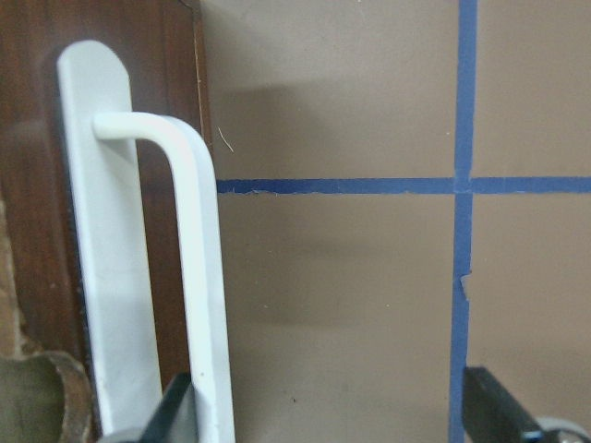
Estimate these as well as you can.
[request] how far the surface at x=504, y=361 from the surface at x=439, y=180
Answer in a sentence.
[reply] They're about 118mm apart.
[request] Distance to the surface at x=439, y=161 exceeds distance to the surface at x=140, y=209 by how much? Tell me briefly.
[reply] Close to 88mm.
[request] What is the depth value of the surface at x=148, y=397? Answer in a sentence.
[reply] It's roughly 167mm from the lens.
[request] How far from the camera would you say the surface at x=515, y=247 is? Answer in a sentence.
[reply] I'd say 251mm.
